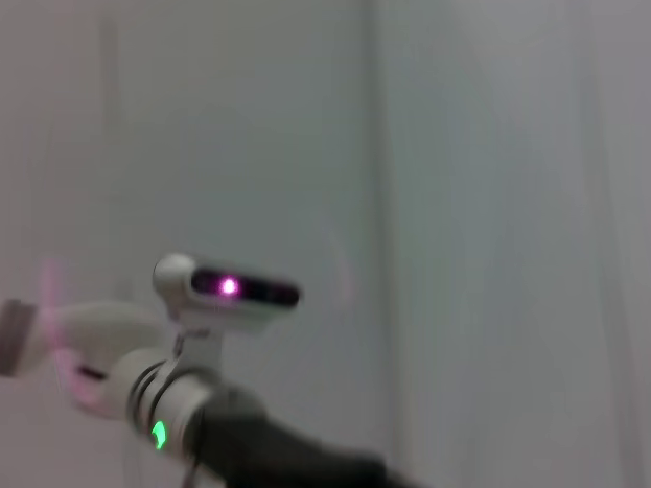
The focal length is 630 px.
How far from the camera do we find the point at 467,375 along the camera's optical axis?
0.679 metres

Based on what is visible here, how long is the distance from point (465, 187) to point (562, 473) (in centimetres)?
29.7

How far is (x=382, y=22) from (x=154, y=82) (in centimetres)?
29.7

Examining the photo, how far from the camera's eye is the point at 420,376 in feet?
2.445

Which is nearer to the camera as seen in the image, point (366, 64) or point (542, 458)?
point (542, 458)

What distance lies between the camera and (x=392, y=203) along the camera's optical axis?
0.792 m

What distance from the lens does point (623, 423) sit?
52.7cm

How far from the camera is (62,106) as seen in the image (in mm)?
726

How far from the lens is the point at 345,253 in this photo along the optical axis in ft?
2.826

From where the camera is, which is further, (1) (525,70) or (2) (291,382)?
(2) (291,382)

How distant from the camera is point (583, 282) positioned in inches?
22.10

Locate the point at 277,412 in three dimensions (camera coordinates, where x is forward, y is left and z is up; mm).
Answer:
(800, 60, -212)

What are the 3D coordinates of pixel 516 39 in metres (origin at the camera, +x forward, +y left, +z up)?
(0.632, -0.190, 0.204)

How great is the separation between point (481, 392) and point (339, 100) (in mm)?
441

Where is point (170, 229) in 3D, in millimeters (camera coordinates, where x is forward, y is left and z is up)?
(764, 186, 18)

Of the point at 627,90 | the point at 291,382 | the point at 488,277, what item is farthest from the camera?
the point at 291,382

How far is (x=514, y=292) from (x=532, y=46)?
9.41 inches

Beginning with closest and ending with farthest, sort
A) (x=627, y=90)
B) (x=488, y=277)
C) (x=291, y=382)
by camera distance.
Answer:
(x=627, y=90) < (x=488, y=277) < (x=291, y=382)

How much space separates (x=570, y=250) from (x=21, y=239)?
56.5 cm

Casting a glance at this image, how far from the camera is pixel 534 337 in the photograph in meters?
0.604

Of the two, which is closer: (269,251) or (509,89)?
(509,89)

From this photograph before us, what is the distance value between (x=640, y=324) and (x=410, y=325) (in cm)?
29.1

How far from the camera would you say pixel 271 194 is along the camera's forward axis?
0.822 metres
